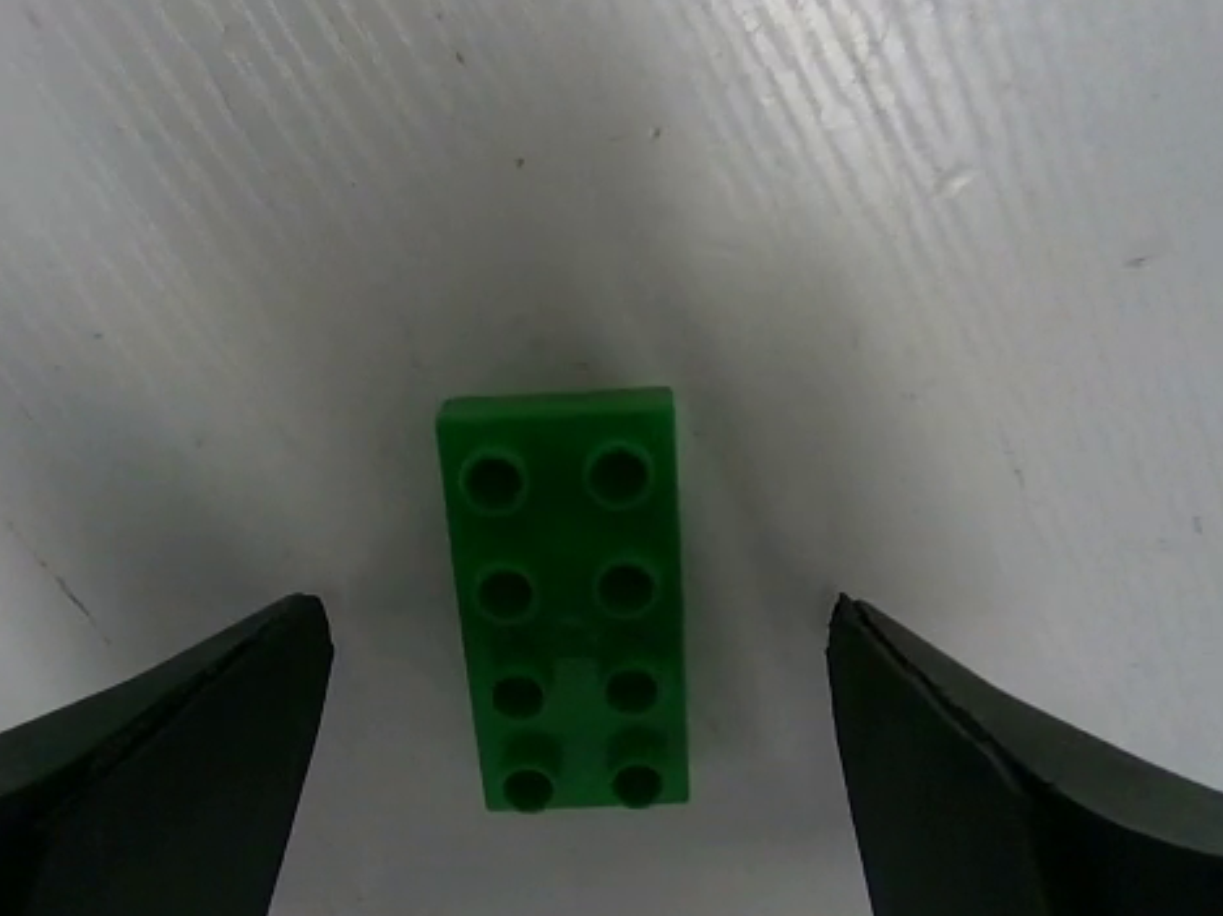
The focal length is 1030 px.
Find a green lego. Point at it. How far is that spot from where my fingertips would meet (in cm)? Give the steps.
Where the fingertips would meet: pixel (575, 620), depth ≈ 14.9 cm
Green lego: pixel (556, 478), depth ≈ 13.5 cm
Ahead = object depth − fingertip depth = 13.5 − 14.9 = -1.4 cm
Right of the fingertips ≈ -0.2 cm
Down from the fingertips ≈ -2.0 cm
Straight-line distance = √(ahead² + right² + down²) = √((-1.4)² + (-0.2)² + (-2.0)²) = 2.4 cm
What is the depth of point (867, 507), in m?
0.147
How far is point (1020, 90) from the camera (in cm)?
12.5
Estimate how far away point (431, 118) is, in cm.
12.7
